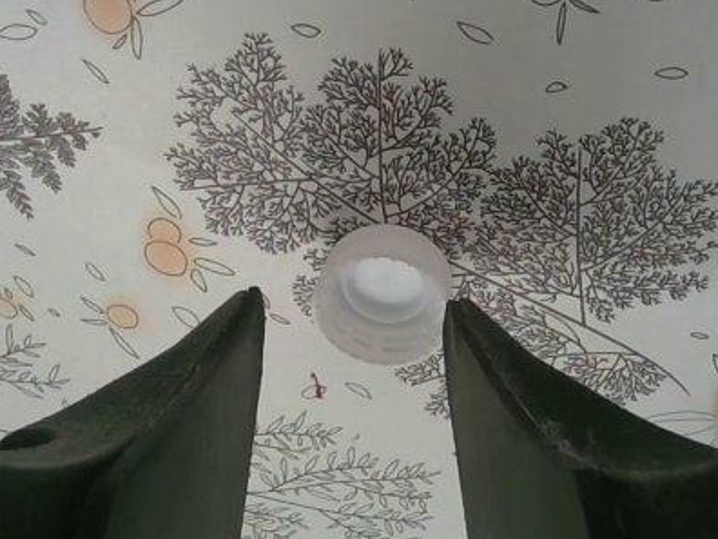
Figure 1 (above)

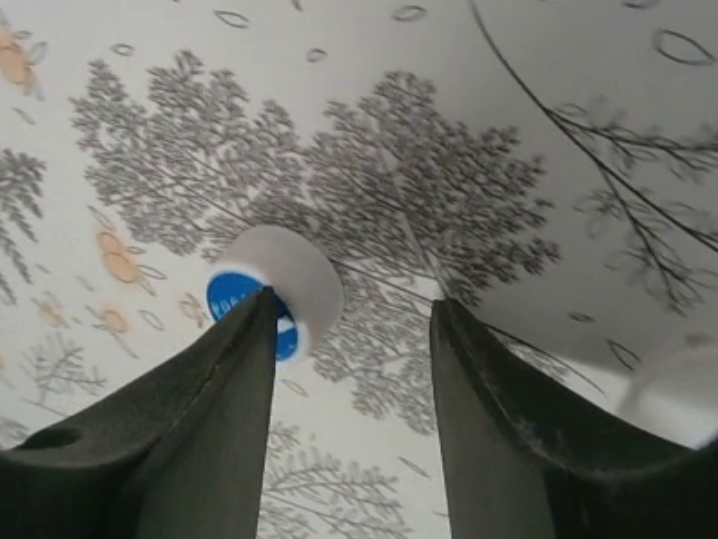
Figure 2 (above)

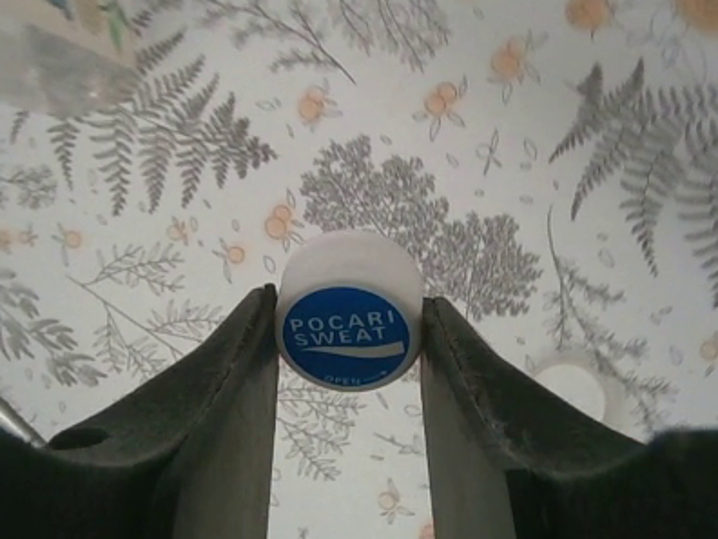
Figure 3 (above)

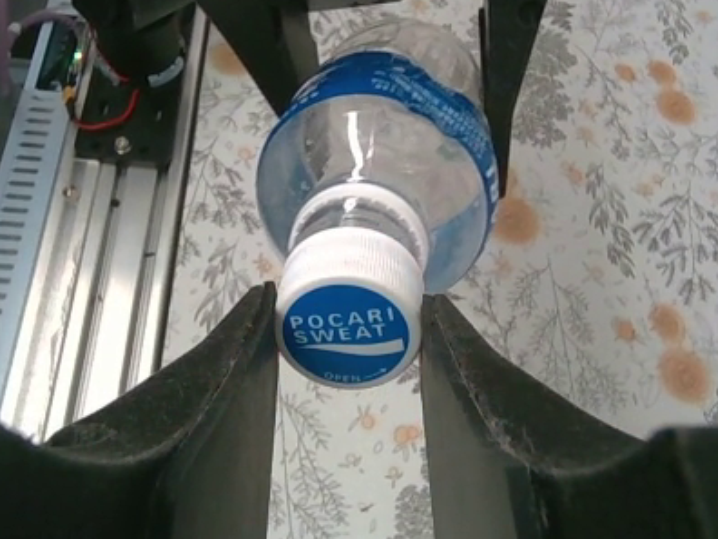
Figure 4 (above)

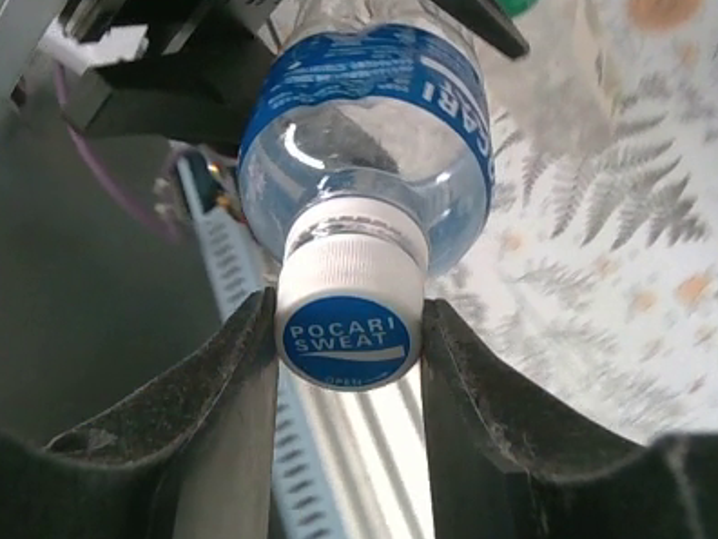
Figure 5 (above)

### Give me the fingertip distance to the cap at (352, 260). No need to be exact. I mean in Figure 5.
Around 2 cm.

